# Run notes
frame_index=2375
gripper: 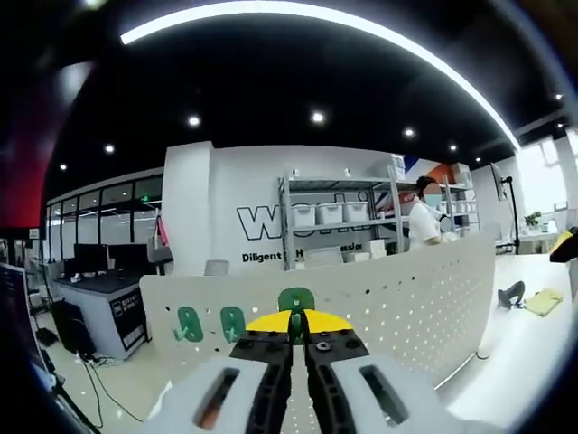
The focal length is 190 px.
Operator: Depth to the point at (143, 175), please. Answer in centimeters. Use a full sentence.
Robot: The point at (143, 175) is at a depth of 273.6cm.
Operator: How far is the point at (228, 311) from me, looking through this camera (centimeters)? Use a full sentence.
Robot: In camera coordinates, the point at (228, 311) has a depth of 17.6cm.
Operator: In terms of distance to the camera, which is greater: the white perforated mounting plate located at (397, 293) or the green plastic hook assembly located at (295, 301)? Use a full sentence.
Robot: Of the white perforated mounting plate located at (397, 293) and the green plastic hook assembly located at (295, 301), the more remote from the camera is the white perforated mounting plate.
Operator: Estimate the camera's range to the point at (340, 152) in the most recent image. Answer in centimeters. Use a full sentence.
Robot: The distance from the camera to the point at (340, 152) in the most recent image comes out to 300.0cm.
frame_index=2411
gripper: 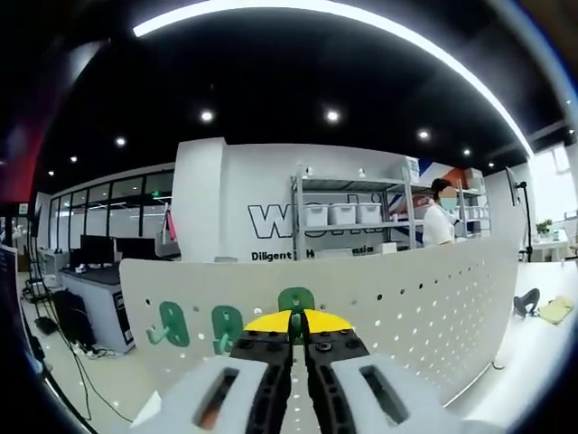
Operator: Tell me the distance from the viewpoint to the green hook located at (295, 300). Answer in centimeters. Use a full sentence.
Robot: The camera depth at the green hook located at (295, 300) is 12.4cm.
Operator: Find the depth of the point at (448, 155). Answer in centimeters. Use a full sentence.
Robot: Along the camera's viewing axis, the point at (448, 155) is 306.8cm out.
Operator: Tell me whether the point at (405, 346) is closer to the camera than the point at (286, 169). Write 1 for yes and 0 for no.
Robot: 1
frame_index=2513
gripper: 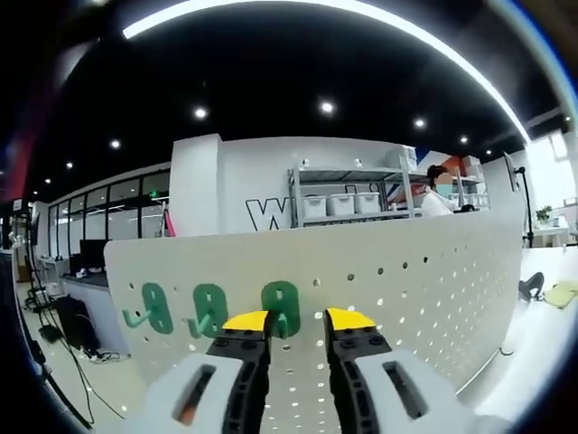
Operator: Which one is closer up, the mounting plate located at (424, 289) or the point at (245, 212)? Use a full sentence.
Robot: Between the point at (245, 212) and the mounting plate located at (424, 289), the nearer to the camera turns out to be the mounting plate located at (424, 289).
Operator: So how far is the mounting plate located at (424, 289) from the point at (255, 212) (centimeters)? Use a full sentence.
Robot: Going straight from the mounting plate located at (424, 289) to the point at (255, 212) covers 252.4cm.
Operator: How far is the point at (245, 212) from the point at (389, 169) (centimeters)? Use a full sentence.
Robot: In the real scene, the point at (245, 212) and the point at (389, 169) are separated by 203.9cm, point to point.
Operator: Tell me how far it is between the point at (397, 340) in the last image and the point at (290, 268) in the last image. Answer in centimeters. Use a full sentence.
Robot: Going straight from the point at (397, 340) in the last image to the point at (290, 268) in the last image covers 12.7cm.
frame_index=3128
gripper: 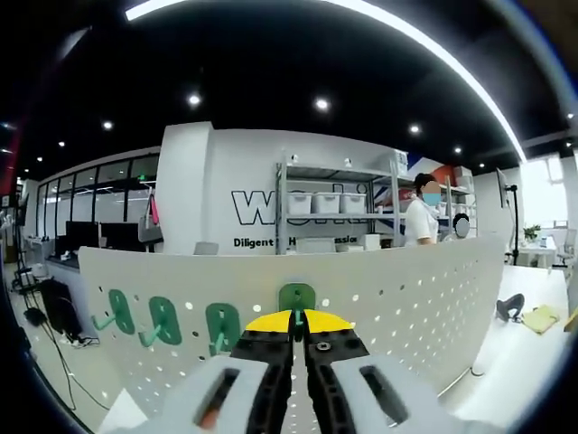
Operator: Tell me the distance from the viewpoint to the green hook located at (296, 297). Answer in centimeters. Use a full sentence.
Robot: The camera sees the green hook located at (296, 297) at a depth of 12.1cm.
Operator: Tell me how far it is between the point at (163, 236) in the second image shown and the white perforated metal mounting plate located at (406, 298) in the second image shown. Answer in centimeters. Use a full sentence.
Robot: The straight-line distance between the point at (163, 236) in the second image shown and the white perforated metal mounting plate located at (406, 298) in the second image shown is 254.8cm.
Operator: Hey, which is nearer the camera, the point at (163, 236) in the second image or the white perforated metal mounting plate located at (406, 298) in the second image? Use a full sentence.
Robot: The nearer to the camera, of the point at (163, 236) in the second image and the white perforated metal mounting plate located at (406, 298) in the second image, is the white perforated metal mounting plate located at (406, 298) in the second image.
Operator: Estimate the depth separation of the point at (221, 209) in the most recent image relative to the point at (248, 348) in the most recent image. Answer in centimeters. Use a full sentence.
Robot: The point at (221, 209) in the most recent image is farther from the camera than the point at (248, 348) in the most recent image by 240.0cm.
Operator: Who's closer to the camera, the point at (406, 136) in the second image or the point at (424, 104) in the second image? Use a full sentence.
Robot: Of the point at (406, 136) in the second image and the point at (424, 104) in the second image, the camera is closer to the point at (424, 104) in the second image.
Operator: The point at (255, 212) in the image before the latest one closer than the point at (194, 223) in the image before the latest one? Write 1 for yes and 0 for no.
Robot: 0
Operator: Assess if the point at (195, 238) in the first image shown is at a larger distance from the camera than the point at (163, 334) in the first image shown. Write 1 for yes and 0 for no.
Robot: 1
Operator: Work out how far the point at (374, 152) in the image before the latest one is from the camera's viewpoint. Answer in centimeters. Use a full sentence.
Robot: The camera is separated from the point at (374, 152) in the image before the latest one by 290.3cm.
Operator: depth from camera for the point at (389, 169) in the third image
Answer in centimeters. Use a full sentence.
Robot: In camera coordinates, the point at (389, 169) in the third image has a depth of 223.5cm.
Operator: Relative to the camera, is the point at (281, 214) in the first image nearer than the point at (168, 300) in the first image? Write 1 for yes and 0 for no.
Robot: 0
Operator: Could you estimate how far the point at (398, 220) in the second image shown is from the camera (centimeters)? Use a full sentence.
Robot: The distance from the camera to the point at (398, 220) in the second image shown comes out to 241.7cm.
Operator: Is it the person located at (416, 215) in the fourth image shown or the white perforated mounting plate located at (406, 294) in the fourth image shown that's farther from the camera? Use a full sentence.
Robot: Comparing how far the person located at (416, 215) in the fourth image shown and the white perforated mounting plate located at (406, 294) in the fourth image shown are from the camera, the farther is the person.
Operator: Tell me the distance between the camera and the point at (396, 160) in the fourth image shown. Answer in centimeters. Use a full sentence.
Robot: The point at (396, 160) in the fourth image shown appears at a camera distance of 240.3cm.
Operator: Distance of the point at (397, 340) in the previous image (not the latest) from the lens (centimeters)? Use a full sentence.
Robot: Relative to the camera, the point at (397, 340) in the previous image (not the latest) sits at a depth of 13.2cm.
